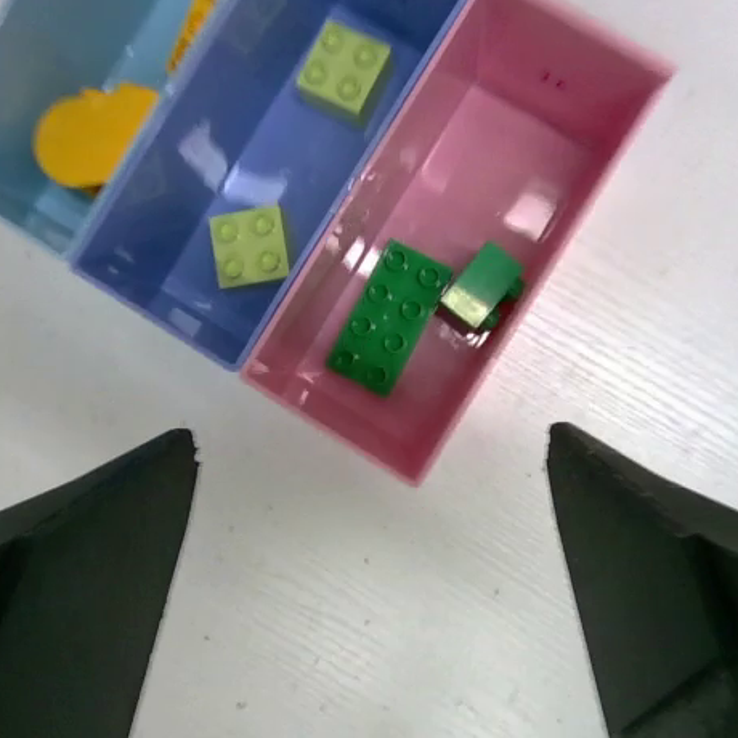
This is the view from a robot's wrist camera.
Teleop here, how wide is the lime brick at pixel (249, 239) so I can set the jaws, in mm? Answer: Something like 32 mm.
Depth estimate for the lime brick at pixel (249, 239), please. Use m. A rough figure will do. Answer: About 0.27 m from the camera.
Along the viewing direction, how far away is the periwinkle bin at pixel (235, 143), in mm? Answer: The camera is 281 mm from the periwinkle bin at pixel (235, 143).
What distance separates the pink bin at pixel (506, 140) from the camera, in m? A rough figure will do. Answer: It's roughly 0.28 m from the lens.
